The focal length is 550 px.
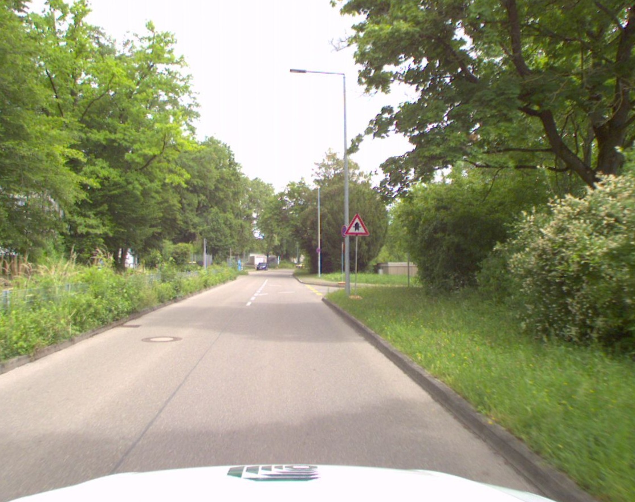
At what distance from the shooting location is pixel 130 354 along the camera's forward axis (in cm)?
869

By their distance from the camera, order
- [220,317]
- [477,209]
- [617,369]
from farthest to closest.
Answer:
[477,209] → [220,317] → [617,369]

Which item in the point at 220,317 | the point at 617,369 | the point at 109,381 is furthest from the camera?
the point at 220,317

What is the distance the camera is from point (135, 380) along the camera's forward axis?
681 cm

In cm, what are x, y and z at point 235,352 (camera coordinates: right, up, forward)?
(-136, -163, 883)

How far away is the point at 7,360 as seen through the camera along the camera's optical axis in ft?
24.0

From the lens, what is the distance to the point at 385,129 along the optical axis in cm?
1284

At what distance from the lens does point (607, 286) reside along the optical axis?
7317mm

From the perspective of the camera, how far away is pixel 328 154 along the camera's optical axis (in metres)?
61.2

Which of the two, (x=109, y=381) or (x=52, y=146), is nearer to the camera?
(x=109, y=381)

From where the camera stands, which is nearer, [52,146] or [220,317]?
[220,317]

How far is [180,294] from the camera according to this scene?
1989 cm

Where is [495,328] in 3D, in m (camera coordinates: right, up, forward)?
(2.94, -1.29, 9.64)

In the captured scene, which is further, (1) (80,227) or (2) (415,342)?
(1) (80,227)

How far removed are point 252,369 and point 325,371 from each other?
1003 millimetres

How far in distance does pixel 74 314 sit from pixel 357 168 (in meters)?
49.3

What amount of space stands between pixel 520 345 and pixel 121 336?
729cm

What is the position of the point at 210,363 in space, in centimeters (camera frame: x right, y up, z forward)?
(-160, -163, 797)

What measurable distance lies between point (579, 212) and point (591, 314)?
4.50 ft

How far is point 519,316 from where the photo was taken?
10.6m

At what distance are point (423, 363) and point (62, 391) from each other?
14.7 ft

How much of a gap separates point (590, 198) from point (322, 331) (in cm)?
590

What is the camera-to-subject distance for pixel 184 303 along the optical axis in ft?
62.9
